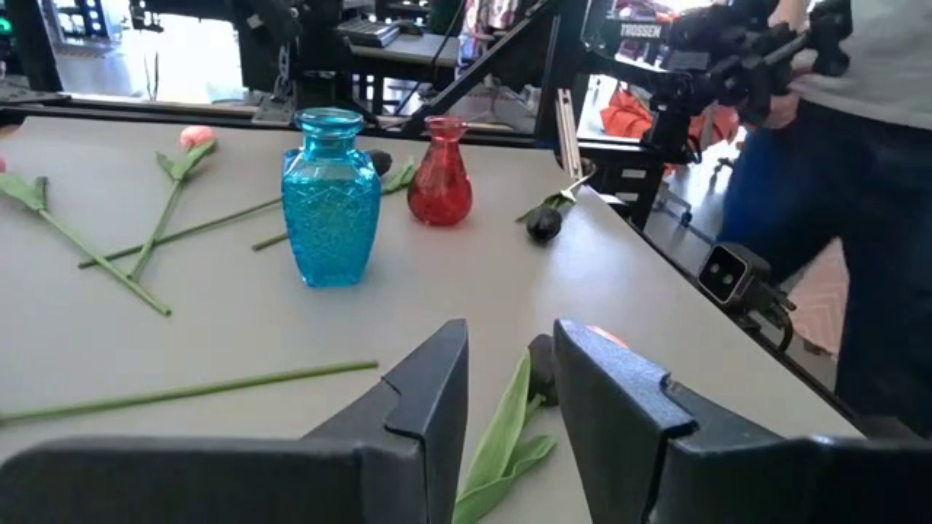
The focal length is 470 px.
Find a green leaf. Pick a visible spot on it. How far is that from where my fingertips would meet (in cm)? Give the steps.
Where the fingertips would meet: pixel (513, 349), depth ~ 11.0 cm
Green leaf: pixel (507, 428), depth ~ 24.9 cm
Ahead = object depth - fingertip depth = 24.9 - 11.0 = 13.9 cm
Right of the fingertips ~ 1.0 cm
Down from the fingertips ~ 6.6 cm
Distance = sqrt(ahead**2 + right**2 + down**2) = sqrt(13.9**2 + 1.0**2 + 6.6**2) = 15.4 cm
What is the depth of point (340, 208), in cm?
32.9
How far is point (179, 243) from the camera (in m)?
0.395
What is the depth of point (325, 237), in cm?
33.9
